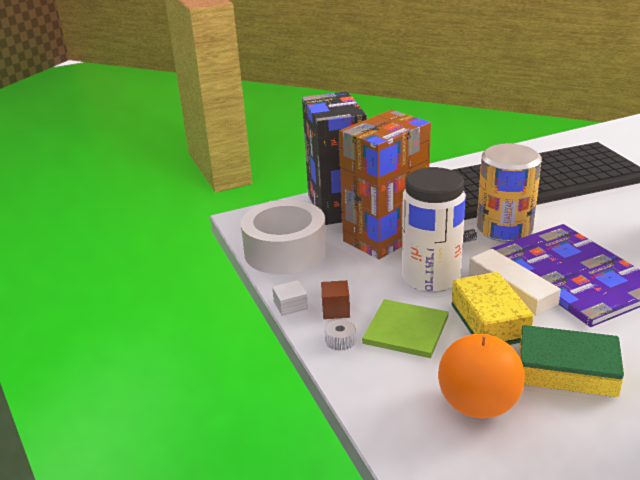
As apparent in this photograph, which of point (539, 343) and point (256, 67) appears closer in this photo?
point (539, 343)

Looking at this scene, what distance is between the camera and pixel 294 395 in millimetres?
2080

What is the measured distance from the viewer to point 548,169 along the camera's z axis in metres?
1.093

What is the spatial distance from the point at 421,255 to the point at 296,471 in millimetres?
1169

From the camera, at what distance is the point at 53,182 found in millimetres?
3380

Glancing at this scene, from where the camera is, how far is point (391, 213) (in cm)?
91.2

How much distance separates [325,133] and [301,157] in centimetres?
255.4

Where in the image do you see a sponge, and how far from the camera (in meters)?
(571, 360), 0.704 meters

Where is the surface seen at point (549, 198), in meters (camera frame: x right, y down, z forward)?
(0.325, -0.059, 1.033)

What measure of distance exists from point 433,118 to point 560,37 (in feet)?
2.386

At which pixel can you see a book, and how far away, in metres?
(578, 272), 0.866 metres

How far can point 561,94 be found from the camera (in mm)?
3691

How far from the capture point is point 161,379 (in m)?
2.167

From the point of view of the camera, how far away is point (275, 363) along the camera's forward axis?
220.4 cm

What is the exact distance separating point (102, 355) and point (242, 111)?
1.256m

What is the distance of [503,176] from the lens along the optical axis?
0.903 metres

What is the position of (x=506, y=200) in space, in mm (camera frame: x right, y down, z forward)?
(235, -50, 918)

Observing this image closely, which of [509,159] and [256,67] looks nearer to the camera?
[509,159]

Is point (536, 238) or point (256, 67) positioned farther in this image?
point (256, 67)
